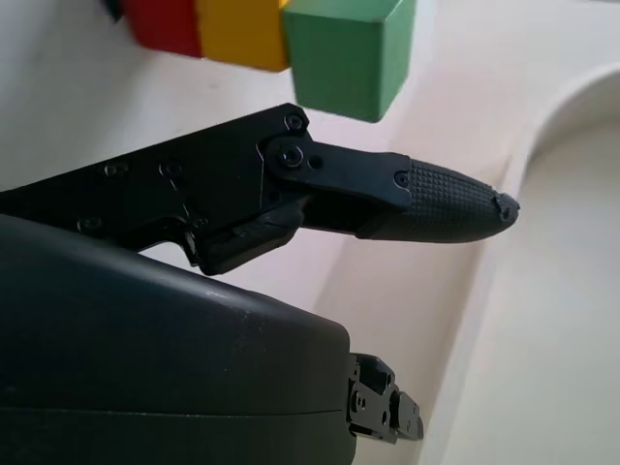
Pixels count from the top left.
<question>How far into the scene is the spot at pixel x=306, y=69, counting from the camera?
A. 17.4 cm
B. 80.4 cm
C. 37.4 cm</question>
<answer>A.</answer>
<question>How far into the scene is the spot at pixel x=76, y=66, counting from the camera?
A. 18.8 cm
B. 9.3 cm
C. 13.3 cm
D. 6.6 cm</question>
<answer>A.</answer>
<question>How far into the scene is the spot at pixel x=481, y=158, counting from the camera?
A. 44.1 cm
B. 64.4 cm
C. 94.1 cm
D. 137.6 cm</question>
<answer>B.</answer>
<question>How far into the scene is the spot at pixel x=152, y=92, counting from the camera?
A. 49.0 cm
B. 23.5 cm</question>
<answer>B.</answer>
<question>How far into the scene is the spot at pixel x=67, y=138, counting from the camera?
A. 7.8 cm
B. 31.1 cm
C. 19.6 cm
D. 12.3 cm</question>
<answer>C.</answer>
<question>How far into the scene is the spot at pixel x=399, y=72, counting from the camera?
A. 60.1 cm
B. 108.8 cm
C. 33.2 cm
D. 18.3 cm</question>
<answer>D.</answer>
